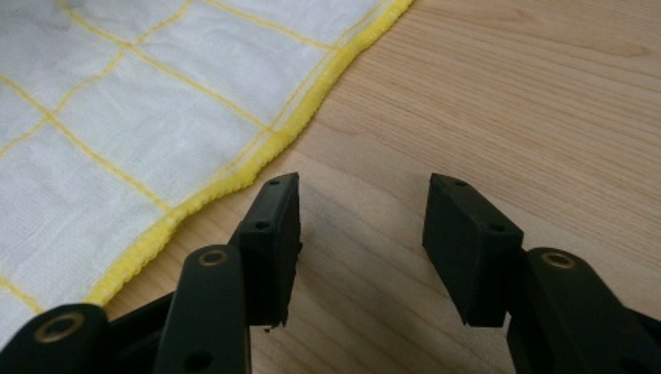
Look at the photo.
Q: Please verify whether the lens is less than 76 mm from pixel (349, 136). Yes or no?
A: No
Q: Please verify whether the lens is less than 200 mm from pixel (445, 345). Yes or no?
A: Yes
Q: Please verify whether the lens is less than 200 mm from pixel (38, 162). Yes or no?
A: Yes
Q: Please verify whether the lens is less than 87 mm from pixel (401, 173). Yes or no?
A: No
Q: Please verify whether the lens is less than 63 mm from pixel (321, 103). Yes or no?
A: No
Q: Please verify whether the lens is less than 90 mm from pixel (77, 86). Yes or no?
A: No
